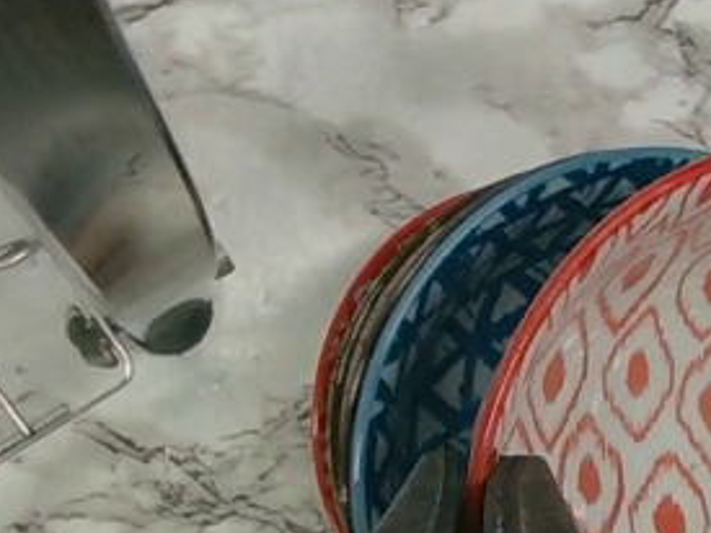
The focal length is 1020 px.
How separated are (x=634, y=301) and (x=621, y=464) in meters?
0.028

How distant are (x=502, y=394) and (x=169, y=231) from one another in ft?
0.172

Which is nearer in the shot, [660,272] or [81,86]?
[81,86]

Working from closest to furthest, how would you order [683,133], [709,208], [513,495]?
[513,495], [709,208], [683,133]

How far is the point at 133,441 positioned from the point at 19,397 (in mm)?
30

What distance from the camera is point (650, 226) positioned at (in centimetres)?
15.1

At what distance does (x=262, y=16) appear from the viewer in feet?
0.976

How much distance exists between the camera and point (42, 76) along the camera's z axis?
11.5cm

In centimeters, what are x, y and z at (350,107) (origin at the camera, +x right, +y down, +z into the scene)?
(-0.1, -4.5, 30.0)

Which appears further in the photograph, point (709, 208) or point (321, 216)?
point (321, 216)

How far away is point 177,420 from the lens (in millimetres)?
282

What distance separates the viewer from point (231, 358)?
28.7 cm

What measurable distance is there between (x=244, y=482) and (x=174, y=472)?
0.061ft

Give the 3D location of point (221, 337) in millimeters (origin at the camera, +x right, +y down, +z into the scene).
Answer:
(-36, 20, 287)

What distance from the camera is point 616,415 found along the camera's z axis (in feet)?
0.541

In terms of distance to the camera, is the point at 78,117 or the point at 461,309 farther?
the point at 461,309

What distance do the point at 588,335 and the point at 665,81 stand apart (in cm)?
18.6

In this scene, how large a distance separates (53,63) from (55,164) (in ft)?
0.050

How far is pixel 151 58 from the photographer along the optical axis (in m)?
0.291

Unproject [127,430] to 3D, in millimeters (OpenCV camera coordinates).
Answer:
(-59, 44, 280)

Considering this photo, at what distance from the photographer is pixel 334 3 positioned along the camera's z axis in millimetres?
302

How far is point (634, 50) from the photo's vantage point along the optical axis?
0.319 meters

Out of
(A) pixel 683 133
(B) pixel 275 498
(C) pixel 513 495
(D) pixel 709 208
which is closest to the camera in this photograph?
(C) pixel 513 495
